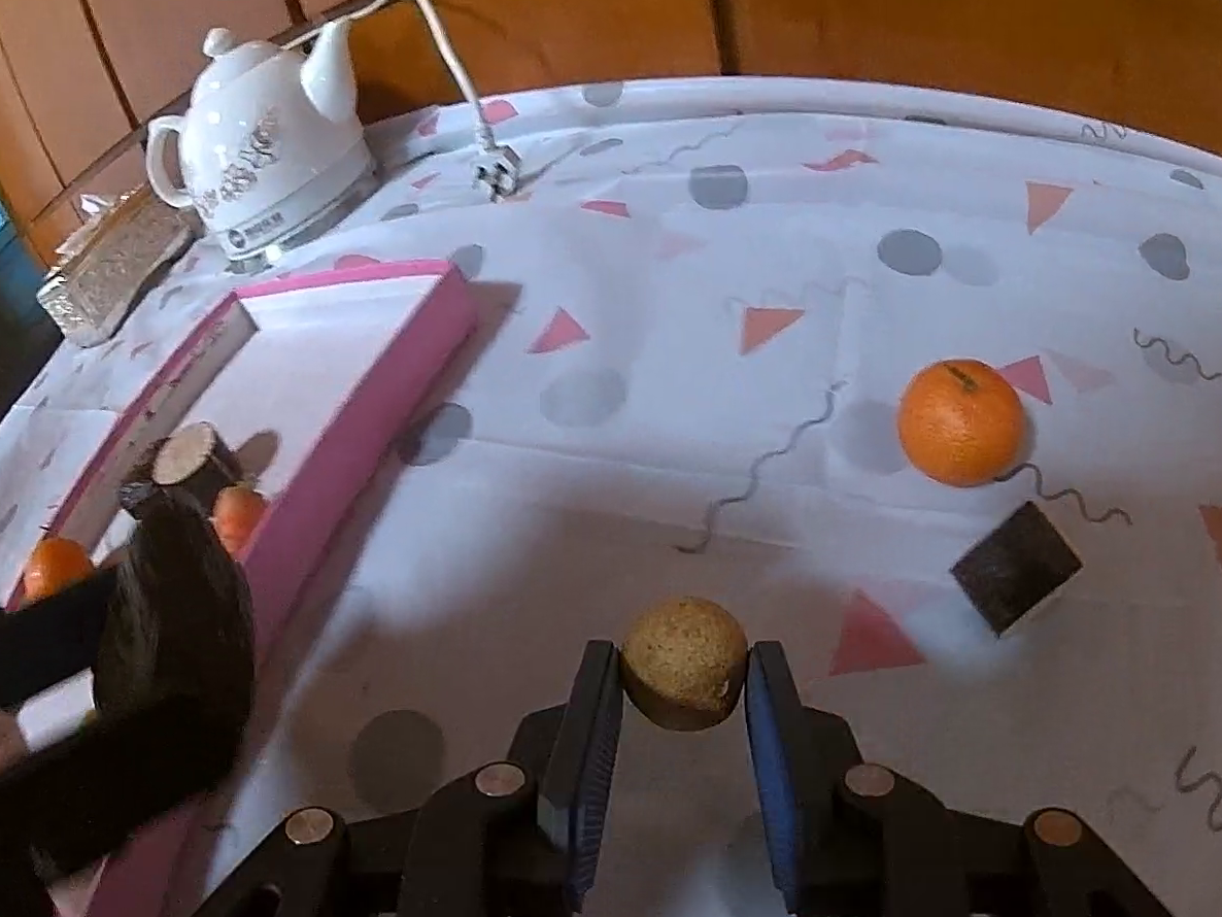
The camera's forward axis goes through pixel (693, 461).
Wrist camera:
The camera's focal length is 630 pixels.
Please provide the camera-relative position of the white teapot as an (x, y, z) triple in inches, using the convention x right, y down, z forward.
(-11.5, -9.4, 13.3)
